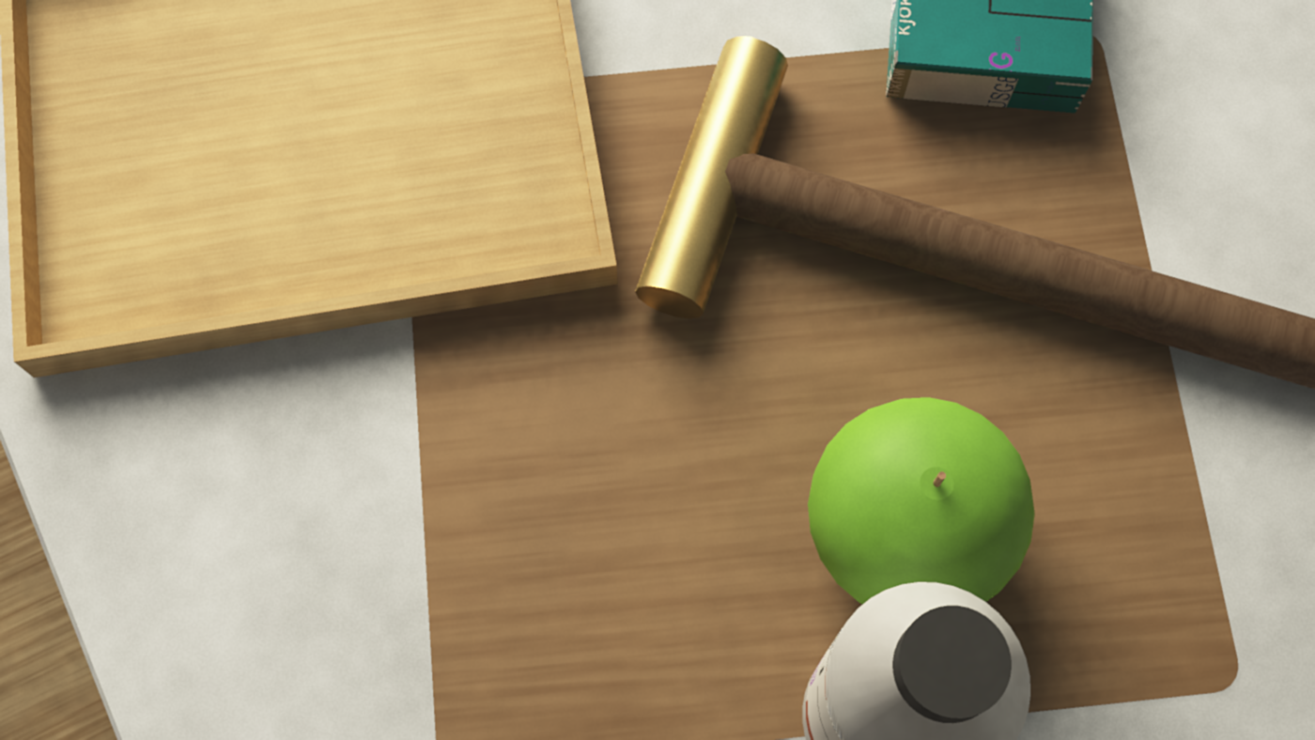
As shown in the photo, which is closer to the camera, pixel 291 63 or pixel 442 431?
pixel 442 431

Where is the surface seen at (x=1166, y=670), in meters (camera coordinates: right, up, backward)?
(0.181, -0.107, -0.553)

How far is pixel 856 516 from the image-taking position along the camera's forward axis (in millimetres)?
509

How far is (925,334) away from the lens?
1.950 feet

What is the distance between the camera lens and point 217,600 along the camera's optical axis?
56.4 centimetres

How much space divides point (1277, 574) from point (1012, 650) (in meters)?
0.167

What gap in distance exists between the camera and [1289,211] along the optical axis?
24.01 inches

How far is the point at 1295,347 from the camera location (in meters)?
0.566

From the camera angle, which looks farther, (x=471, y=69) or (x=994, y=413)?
(x=471, y=69)

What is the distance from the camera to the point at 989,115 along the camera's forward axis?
624 millimetres

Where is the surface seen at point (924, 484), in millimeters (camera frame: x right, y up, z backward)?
(86, -37, -503)

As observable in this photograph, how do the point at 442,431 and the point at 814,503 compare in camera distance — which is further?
the point at 442,431

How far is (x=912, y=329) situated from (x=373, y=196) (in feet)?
0.708

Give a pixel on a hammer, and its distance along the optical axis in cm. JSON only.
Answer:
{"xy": [926, 239], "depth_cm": 58.1}

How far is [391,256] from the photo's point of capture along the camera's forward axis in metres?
0.603

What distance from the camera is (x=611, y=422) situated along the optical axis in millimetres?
584

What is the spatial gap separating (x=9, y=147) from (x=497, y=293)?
19.8 centimetres

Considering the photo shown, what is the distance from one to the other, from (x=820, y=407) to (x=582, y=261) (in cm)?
10.5
